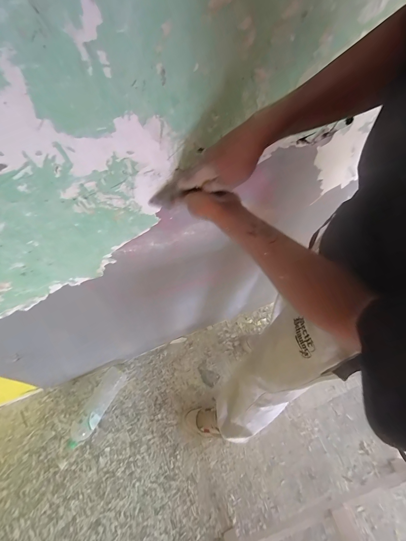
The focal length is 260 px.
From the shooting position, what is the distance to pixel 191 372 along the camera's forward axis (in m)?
1.209

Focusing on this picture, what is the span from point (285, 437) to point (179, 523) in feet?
1.663

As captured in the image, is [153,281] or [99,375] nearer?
[153,281]

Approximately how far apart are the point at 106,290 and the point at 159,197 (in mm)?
348

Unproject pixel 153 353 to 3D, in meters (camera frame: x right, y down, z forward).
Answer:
(-0.237, 0.395, 1.234)

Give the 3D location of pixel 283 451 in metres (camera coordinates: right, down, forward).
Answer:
(0.334, 0.745, 1.067)

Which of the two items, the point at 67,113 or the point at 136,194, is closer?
the point at 67,113

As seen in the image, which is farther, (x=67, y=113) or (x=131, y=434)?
(x=131, y=434)

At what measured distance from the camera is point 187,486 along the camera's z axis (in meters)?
1.009

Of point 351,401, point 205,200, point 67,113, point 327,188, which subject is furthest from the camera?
point 351,401

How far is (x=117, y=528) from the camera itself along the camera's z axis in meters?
0.951

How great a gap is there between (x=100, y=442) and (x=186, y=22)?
131.2cm

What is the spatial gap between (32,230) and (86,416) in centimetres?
87.8

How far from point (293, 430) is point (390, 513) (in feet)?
1.369

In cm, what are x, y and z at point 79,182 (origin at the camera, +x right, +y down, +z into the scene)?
(-19.5, -13.8, 40.9)

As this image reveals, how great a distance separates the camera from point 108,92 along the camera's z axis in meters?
0.326

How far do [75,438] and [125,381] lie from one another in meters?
0.275

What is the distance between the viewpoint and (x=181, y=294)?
35.02 inches

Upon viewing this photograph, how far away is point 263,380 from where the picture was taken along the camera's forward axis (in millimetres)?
651

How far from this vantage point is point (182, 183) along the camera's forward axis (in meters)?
0.436

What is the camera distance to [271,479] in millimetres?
1032

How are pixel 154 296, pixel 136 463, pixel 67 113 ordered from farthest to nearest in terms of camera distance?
1. pixel 136 463
2. pixel 154 296
3. pixel 67 113

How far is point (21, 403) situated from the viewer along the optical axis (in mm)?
1130
